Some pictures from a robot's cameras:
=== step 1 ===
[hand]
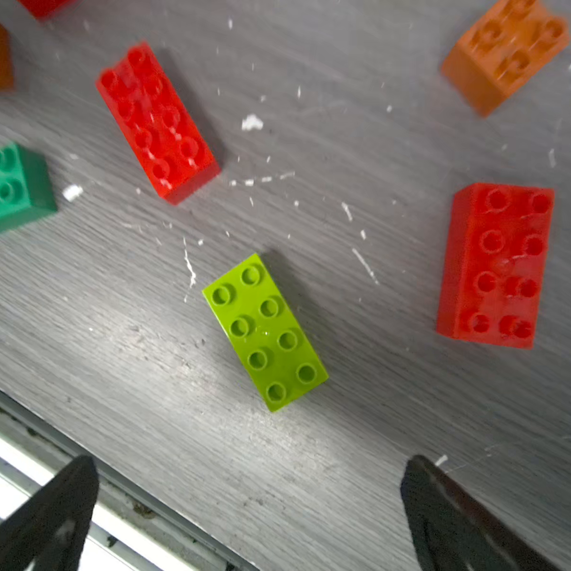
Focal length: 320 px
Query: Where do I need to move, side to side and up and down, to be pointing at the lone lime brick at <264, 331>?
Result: 0.3 centimeters right, 0.5 centimeters up
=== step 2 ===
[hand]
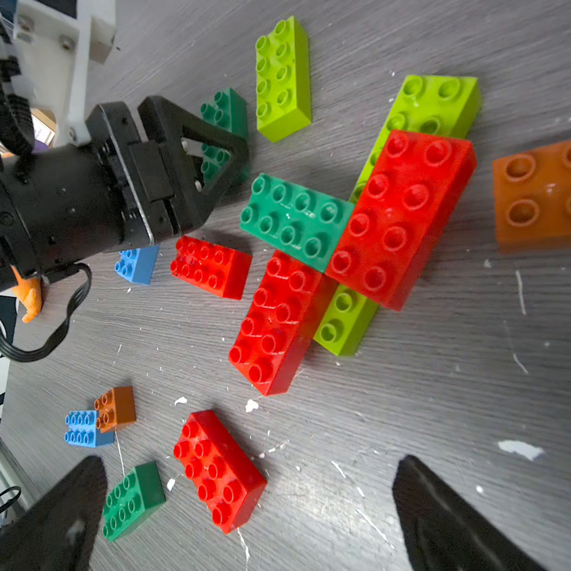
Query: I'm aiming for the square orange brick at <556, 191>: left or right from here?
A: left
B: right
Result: B
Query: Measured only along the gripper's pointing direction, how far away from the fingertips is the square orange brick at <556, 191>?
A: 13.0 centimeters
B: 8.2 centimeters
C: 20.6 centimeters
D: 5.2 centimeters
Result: D
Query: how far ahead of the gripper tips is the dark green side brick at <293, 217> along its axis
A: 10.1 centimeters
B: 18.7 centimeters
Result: A
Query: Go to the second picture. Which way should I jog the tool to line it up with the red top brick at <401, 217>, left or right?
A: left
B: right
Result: B
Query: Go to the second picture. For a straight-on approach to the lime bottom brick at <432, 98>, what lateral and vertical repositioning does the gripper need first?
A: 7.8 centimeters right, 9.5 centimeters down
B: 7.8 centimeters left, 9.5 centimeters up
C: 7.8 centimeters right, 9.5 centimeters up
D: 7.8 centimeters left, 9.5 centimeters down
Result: C
